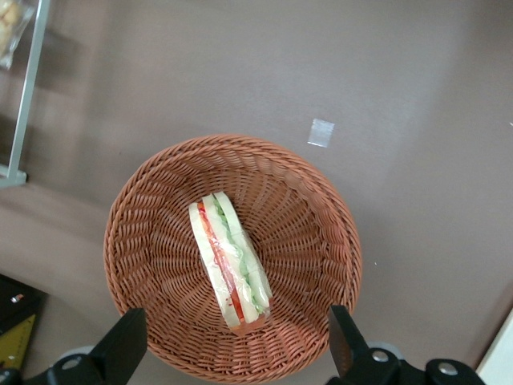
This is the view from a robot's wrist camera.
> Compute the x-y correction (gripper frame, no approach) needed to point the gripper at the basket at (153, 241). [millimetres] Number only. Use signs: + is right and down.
[-122, 44]
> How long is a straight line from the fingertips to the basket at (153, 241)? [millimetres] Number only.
265
